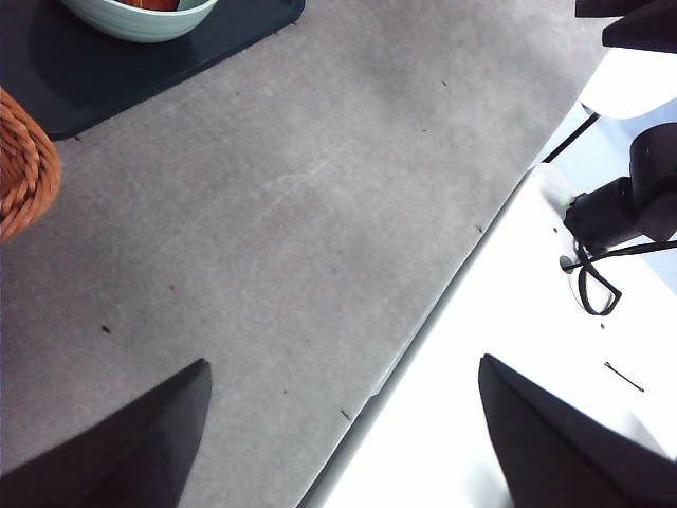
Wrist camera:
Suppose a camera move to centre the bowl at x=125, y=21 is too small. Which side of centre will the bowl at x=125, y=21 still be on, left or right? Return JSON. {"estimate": "left"}
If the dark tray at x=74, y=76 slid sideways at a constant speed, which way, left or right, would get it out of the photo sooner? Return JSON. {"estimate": "left"}
